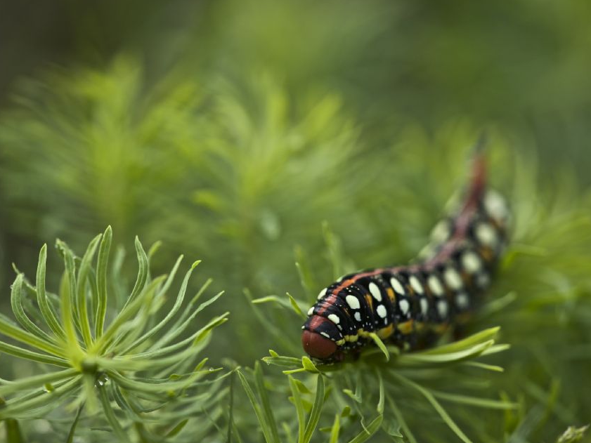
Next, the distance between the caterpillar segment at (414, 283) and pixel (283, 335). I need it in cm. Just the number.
2.6

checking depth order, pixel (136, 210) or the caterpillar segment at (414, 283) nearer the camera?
caterpillar segment at (414, 283)

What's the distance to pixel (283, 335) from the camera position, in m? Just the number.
0.164

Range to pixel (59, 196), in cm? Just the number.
21.3

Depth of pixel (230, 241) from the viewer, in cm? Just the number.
19.6

